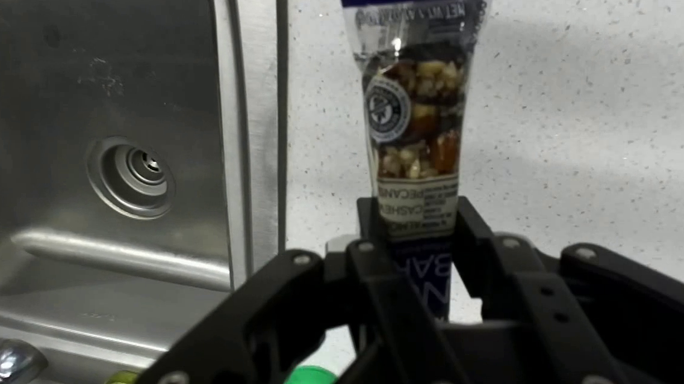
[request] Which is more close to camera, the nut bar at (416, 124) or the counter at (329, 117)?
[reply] the nut bar
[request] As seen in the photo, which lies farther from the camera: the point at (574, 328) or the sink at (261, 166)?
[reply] the sink at (261, 166)
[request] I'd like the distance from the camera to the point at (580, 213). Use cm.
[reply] ~31.7 centimeters
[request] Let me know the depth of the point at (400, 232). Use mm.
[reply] ~149 millimeters
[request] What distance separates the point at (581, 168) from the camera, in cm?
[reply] ~29.8 centimeters
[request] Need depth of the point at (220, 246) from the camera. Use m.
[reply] ~0.551 meters
